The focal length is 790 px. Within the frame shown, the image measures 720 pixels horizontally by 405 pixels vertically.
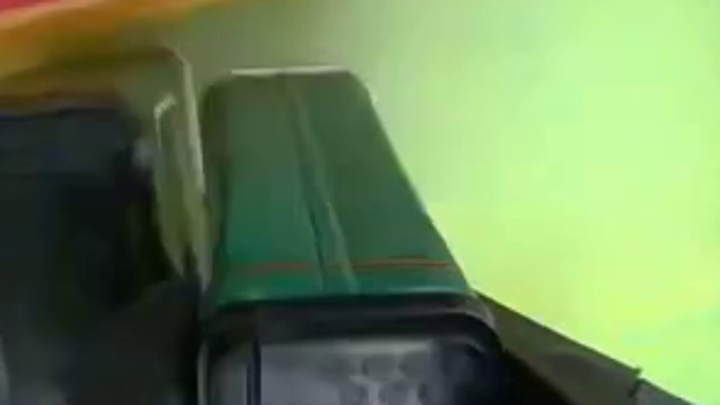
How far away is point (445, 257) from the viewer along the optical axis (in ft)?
0.30

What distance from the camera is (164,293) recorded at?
99mm

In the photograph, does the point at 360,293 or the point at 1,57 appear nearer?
the point at 360,293

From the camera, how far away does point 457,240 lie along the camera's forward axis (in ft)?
0.67

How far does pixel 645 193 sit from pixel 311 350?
15.1 centimetres

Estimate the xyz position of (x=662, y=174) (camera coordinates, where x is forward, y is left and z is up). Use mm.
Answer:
(207, -73, 7)

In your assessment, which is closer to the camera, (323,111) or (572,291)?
(323,111)

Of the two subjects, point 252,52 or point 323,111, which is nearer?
point 323,111

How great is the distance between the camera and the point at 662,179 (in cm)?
20.7

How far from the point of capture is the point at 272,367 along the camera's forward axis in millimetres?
77

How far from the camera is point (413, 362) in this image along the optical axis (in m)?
0.08

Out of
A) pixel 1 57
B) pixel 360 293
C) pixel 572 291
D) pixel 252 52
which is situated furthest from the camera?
pixel 572 291

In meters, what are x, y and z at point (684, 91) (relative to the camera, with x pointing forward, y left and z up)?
(0.202, -0.077, 0.027)

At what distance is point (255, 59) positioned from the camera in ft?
0.60

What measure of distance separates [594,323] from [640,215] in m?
0.03

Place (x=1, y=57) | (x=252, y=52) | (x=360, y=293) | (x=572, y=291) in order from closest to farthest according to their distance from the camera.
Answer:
(x=360, y=293) → (x=1, y=57) → (x=252, y=52) → (x=572, y=291)

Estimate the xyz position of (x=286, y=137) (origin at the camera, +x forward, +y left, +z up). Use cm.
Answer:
(11.7, 1.1, 1.0)

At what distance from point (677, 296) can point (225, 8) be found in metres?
0.14

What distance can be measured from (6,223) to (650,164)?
0.16 meters

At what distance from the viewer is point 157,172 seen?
0.11m

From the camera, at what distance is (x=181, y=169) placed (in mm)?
114

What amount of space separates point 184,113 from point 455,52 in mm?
90
